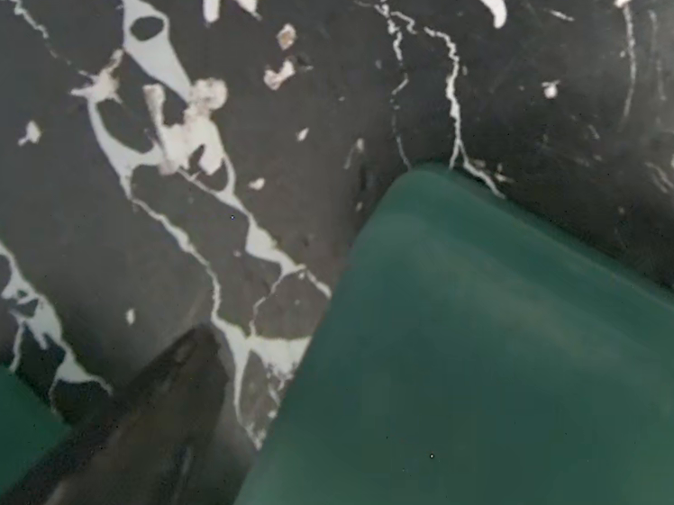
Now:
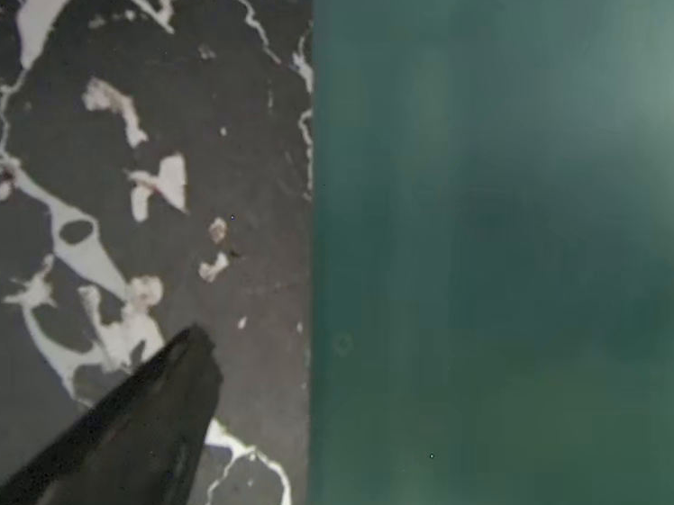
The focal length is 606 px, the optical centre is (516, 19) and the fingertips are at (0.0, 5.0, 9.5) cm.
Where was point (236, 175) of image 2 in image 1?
out of view
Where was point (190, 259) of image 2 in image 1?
[256, 65]
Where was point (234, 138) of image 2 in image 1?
out of view
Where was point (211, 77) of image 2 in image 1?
out of view
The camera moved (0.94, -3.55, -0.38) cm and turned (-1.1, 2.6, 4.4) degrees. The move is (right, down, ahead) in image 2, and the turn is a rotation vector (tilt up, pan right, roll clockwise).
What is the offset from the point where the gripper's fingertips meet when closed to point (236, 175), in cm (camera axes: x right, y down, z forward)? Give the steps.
In image 1: out of view, so can't triangulate
Depth by eye ~ 12.2 cm
Right of the camera = (x - centre x) * depth / focal length = (236 - 516) * 12.2 / 606 = -5.6 cm
Down from the camera = (y - centre y) * depth / focal length = (175 - 19) * 12.2 / 606 = 3.1 cm
Offset = (right, down, depth) - fingertips = (-5.6, 3.1, 12.2) - (0.0, 5.0, 9.5) = (-5.6, -1.9, 2.7) cm
Between the fingers? no
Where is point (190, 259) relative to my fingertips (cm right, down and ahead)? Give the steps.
In image 1: (256, 65)
Lens distortion: small
With the camera's turn undone = (256, 65) rotated by (1.1, -2.6, -4.4) degrees = (227, 75)
Parallax in y = 75 - 259 = -184 px
Pixels from centre = 75 - 19 = 56 px
Depth = (focal length * move down - pixels from centre * move ahead) / parallax = (606 * (-3.55) - 56 * (-0.38)) / (-184) = (-2151.3 - (-21.28)) / (-184) = -2130.02 / (-184) = 11.6 cm
Right of the camera ~ -6.2 cm
Down from the camera ~ 4.3 cm
Offset = (right, down, depth) - fingertips = (-6.2, 4.3, 11.6) - (0.0, 5.0, 9.5) = (-6.2, -0.7, 2.1) cm
Between the fingers? no
